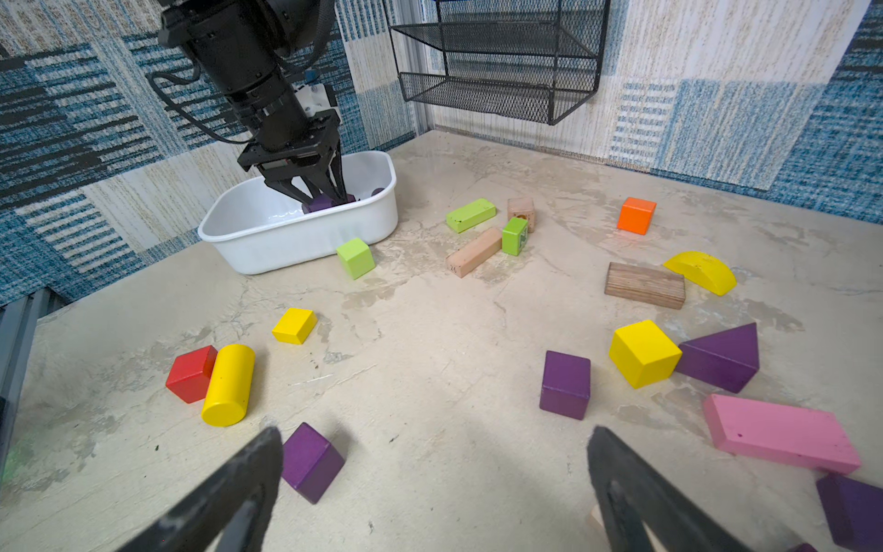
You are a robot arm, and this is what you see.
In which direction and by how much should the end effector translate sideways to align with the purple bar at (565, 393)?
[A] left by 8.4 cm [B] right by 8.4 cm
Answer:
B
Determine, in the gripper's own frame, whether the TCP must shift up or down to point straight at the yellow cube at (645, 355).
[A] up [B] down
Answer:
B
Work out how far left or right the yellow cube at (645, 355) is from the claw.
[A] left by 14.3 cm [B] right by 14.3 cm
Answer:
B
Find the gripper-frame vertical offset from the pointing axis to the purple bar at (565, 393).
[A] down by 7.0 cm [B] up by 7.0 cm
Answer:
A
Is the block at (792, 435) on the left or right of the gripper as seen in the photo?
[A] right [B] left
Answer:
A
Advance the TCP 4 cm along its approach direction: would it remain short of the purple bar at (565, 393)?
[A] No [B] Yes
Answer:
B
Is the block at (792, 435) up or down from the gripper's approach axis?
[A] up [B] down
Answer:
B
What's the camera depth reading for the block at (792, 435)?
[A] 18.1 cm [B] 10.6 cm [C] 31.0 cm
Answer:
A
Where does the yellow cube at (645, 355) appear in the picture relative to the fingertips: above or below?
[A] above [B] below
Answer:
A
